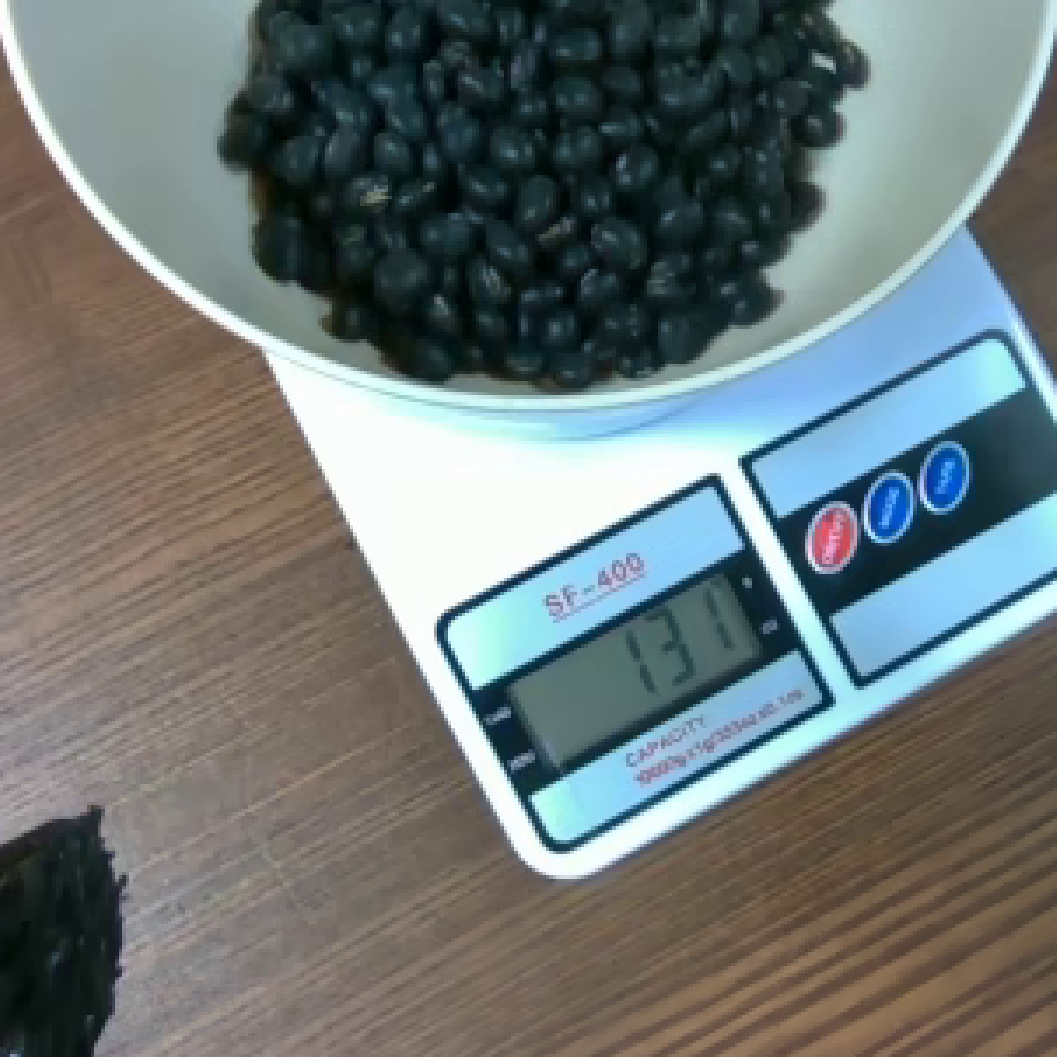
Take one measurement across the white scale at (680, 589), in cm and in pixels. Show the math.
Physical size ~ 15.2 cm
Opposite edges: (407, 634), (1020, 318)
Size in the image = sqrt((1020 - 407)**2 + (634 - 318)**2) = 690 px
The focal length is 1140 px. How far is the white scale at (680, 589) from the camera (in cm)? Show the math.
Depth = focal length * physical size / size in the image = 1140 * 15.2 / 690 = 25.1 cm
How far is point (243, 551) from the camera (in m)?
0.258
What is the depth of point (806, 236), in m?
0.234
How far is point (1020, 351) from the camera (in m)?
0.256
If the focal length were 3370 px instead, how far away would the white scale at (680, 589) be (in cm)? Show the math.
Depth = focal length * physical size / size in the image = 3370 * 15.2 / 690 = 74.2 cm
